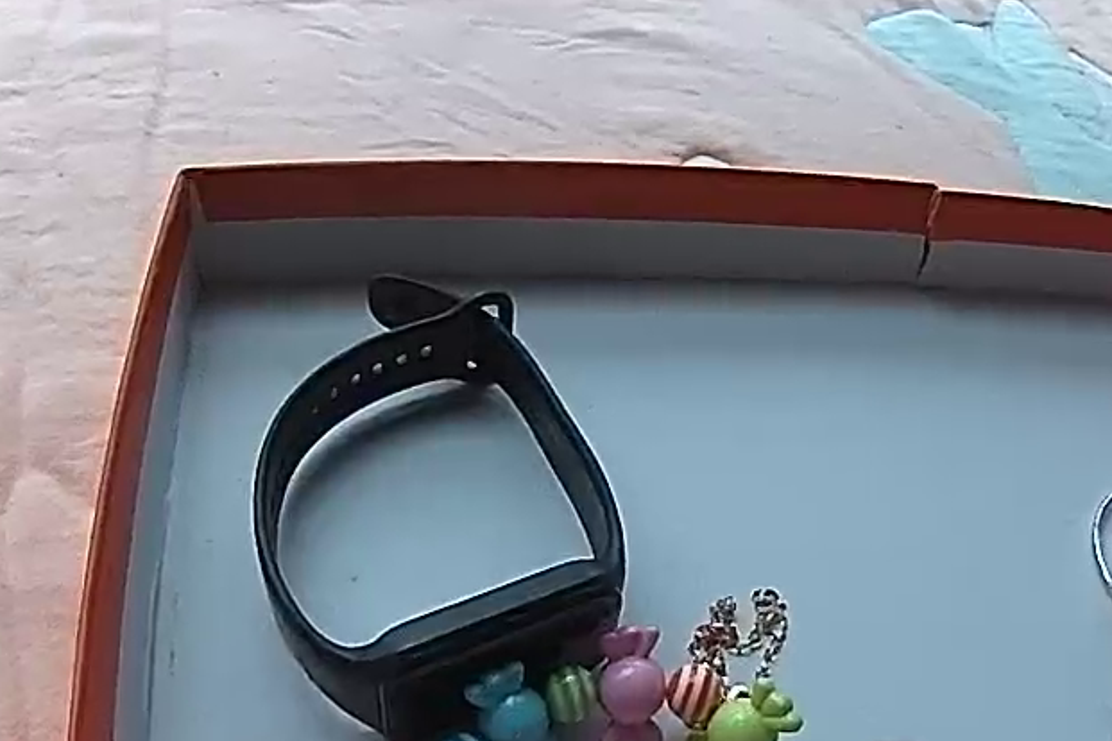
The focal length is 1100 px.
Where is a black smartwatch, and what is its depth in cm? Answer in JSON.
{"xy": [400, 684], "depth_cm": 16.1}
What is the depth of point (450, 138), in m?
0.29
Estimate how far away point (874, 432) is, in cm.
24.6
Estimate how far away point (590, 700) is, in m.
0.18
